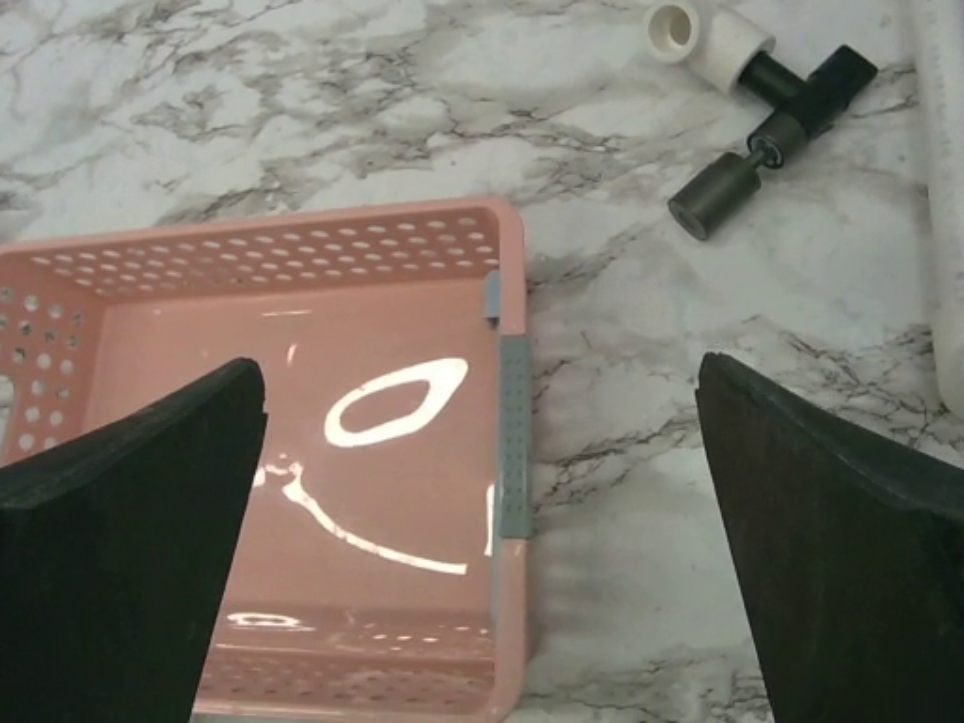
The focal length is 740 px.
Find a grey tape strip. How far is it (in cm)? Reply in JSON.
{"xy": [513, 515], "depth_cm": 28.0}
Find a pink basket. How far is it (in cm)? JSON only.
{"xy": [376, 596], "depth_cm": 36.1}
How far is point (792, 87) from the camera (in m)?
0.375
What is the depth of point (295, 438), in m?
0.399
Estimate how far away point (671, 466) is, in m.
0.352
